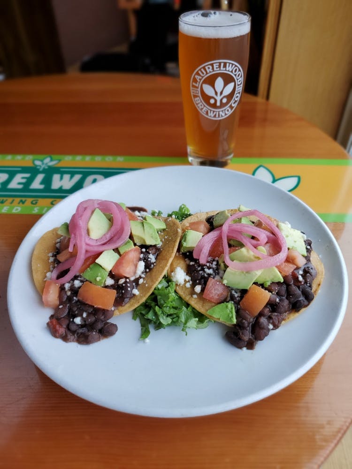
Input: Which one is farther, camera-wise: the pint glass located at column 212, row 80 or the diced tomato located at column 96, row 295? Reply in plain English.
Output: The pint glass is deeper.
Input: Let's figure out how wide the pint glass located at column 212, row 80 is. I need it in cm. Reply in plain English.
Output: About 6.6 cm across.
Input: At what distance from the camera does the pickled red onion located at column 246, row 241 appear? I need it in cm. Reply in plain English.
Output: Maybe 45.0 cm.
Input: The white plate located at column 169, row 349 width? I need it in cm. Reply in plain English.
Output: About 25.8 cm across.
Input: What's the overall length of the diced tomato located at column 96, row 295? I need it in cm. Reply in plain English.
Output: 3.1 cm end to end.
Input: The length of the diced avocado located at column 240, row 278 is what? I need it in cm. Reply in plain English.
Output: Looks like 2.9 cm.
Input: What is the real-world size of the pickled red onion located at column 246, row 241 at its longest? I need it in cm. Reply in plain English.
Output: It's about 7.7 cm long.
